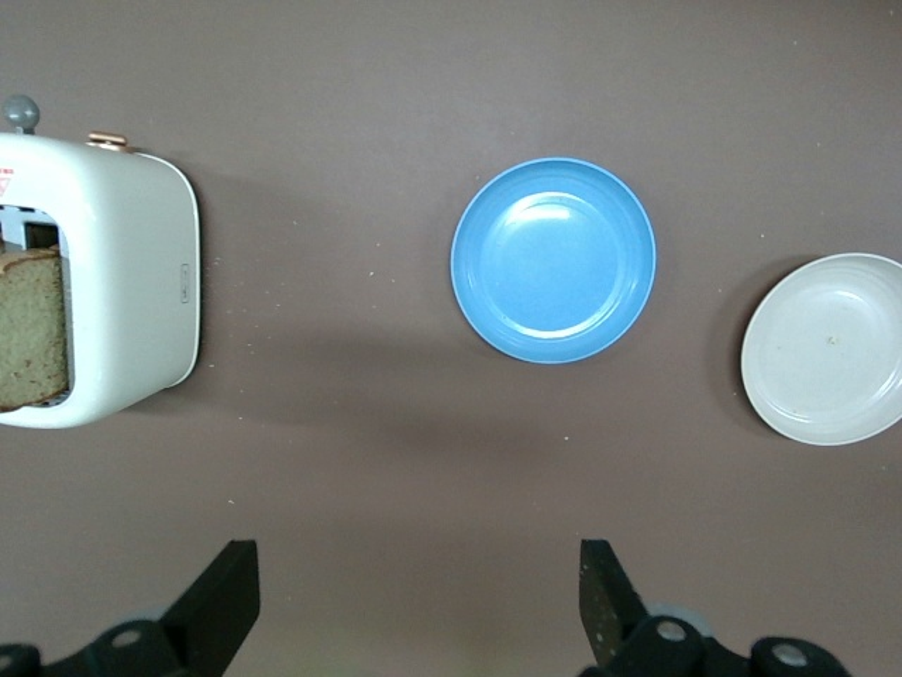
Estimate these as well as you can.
Q: in the cam frame, jaws up or down toward the toaster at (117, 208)
Reply in plain English.
A: In the wrist camera frame, the gripper points at the toaster by going up.
Q: In image terms, is the blue plate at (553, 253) left of the end effector?
A: No
Q: Does the toaster sit on the left-hand side of the gripper in this picture?
A: Yes
Q: Next target the bread slice at (33, 310): what gripper-frame move gets the fingertips there? Reply in plain English.
A: Along the gripper's own axes, the bread slice at (33, 310) is offset from the fingertips by 0.300 m left, 0.066 m up and 0.238 m forward.
